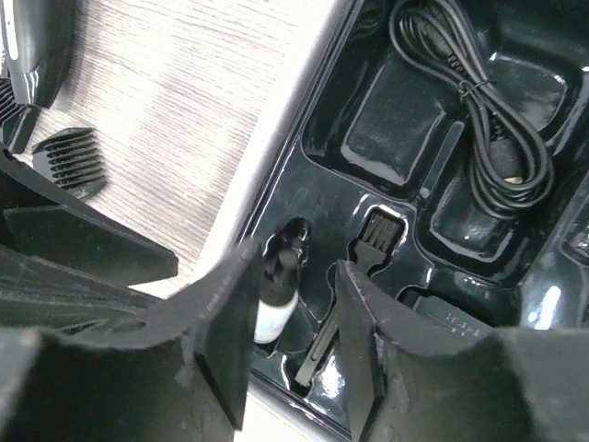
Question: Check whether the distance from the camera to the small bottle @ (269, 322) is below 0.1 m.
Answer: no

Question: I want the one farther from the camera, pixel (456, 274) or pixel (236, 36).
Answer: pixel (236, 36)

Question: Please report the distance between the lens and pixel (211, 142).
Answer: 0.238 m

